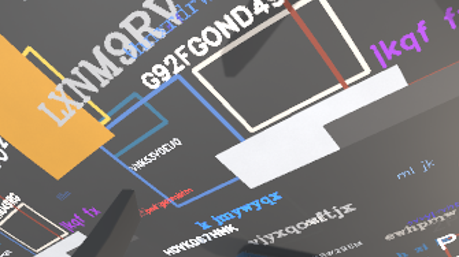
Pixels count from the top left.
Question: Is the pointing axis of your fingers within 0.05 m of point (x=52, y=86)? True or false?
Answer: false

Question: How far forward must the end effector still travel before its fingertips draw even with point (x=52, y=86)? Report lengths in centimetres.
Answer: 5.7 cm

